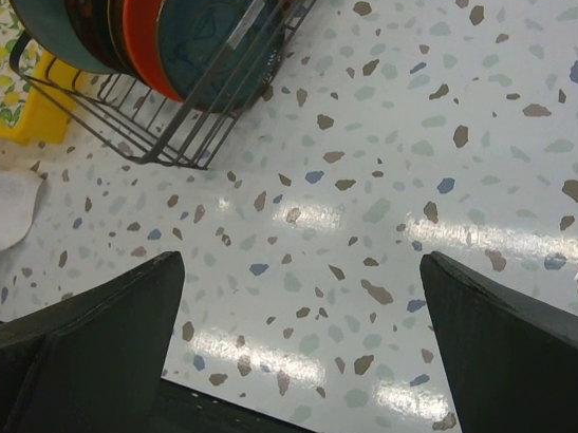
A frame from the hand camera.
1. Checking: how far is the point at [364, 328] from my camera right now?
approx. 35.0 centimeters
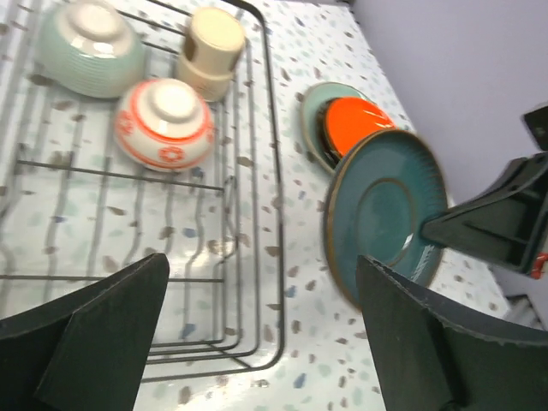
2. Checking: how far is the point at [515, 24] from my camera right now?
approx. 54.9 centimeters
